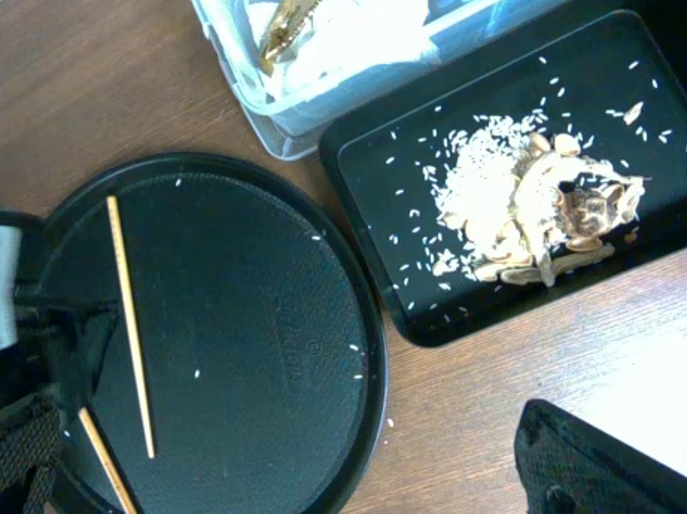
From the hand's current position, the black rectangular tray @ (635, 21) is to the right.
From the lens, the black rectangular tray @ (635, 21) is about 36.3 cm away.
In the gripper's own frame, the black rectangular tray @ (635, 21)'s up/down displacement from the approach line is 7.4 cm up.
